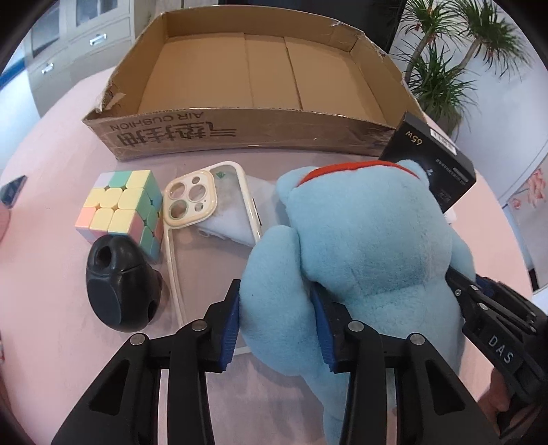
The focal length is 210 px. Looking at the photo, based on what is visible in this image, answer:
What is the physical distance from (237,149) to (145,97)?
19.6 centimetres

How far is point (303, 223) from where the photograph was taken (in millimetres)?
116

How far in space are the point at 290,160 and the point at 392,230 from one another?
0.626 feet

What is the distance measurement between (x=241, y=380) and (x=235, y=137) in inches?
9.22

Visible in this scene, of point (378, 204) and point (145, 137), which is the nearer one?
point (378, 204)

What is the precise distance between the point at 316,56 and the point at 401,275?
47.8 cm

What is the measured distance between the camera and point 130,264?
0.103 metres

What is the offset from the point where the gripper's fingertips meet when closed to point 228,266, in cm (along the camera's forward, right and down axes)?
(4.2, -3.8, -0.5)

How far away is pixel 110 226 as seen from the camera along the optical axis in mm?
109

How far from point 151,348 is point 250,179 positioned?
0.153 meters

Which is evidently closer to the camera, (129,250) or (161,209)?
(129,250)

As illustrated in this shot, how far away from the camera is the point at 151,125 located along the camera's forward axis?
0.158 metres

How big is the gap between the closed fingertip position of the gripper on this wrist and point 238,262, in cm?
5.3

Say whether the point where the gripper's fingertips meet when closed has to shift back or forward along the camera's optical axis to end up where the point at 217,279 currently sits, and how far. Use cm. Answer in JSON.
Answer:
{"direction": "forward", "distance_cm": 3.7}

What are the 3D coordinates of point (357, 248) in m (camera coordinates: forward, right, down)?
(0.098, 0.041, 0.009)

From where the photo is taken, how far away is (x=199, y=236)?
17.8 centimetres

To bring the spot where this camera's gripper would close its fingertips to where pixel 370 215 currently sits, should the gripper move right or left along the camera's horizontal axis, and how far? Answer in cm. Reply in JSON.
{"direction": "right", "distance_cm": 5.0}

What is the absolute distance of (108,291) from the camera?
9.3cm

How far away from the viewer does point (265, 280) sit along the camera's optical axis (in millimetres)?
101

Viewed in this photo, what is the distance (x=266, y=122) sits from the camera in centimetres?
19.1

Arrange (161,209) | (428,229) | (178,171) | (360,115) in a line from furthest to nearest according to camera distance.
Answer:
(360,115) → (178,171) → (161,209) → (428,229)

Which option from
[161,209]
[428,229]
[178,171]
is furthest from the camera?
[178,171]

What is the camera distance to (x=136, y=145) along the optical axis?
0.605 feet

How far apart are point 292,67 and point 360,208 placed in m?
0.368

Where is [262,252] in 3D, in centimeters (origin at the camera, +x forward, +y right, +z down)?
(10.9, -0.6, 1.2)

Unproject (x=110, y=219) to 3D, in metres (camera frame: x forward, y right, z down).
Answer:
(0.111, -0.111, -0.008)

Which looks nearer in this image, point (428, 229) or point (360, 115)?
point (428, 229)
